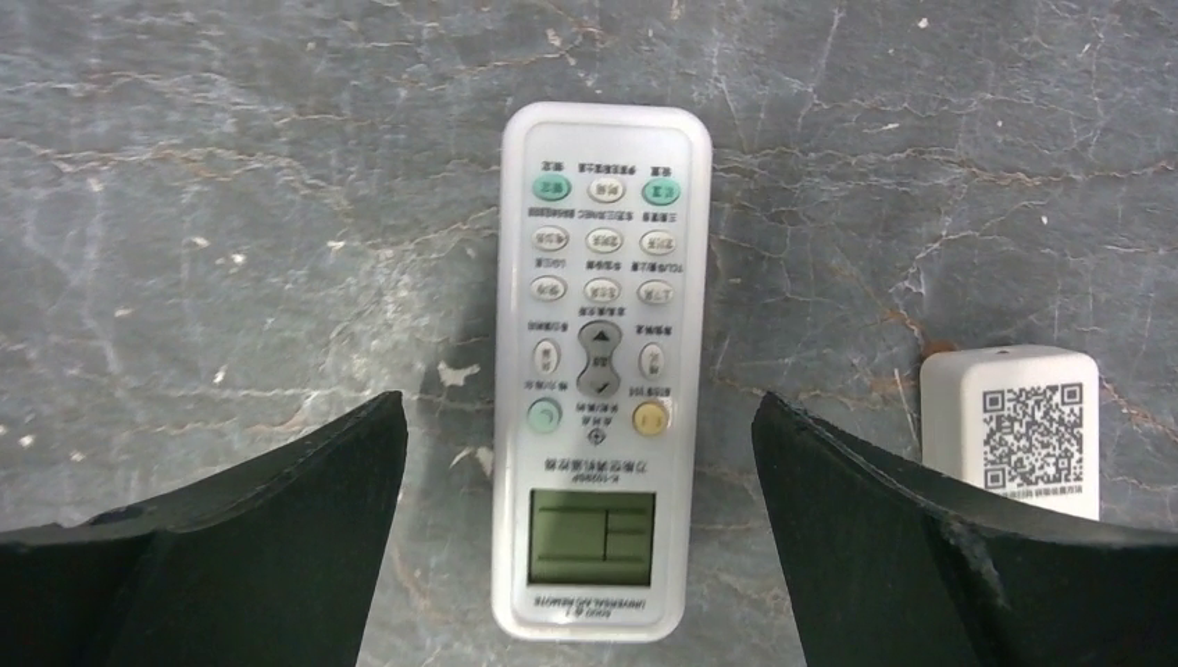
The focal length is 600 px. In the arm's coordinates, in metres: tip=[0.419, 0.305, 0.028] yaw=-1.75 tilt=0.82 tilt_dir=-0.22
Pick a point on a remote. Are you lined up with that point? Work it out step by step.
Remote: at (607, 163)
Spot straight below the gripper: (579, 403)
Offset right in the image ≈ 0.007 m
Offset up in the image ≈ 0.056 m
Image right, in the arm's axes = (cos(yaw), sin(yaw)) = (cos(-1.75), sin(-1.75)) = (-0.178, -0.984)
Image up, in the arm's axes = (-sin(yaw), cos(yaw)) = (0.984, -0.178)
Move = offset right × image right + offset up × image up = 0.007 × (-0.178, -0.984) + 0.056 × (0.984, -0.178) = (0.054, -0.017) m
New position = tip + move = (0.419, 0.305) + (0.054, -0.017) = (0.473, 0.288) m
Length of the move = √(0.054² + (-0.017)²) = 0.057 m
Lined up (within 0.02 m)? 0.057 ≥ 0.02, so no
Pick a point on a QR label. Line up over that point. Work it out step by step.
QR label: at (1032, 416)
Spot straight below the gripper: (579, 403)
Offset right in the image ≈ 0.113 m
Offset up in the image ≈ -0.004 m
Image right, in the arm's axes = (cos(yaw), sin(yaw)) = (cos(-1.75), sin(-1.75)) = (-0.178, -0.984)
Image up, in the arm's axes = (-sin(yaw), cos(yaw)) = (0.984, -0.178)
Move = offset right × image right + offset up × image up = 0.113 × (-0.178, -0.984) + (-0.004) × (0.984, -0.178) = (-0.024, -0.110) m
New position = tip + move = (0.419, 0.305) + (-0.024, -0.110) = (0.395, 0.195) m
Length of the move = √((-0.024)² + (-0.110)²) = 0.113 m
Lined up before moving (within 0.02 m)? 0.113 ≥ 0.02, so no
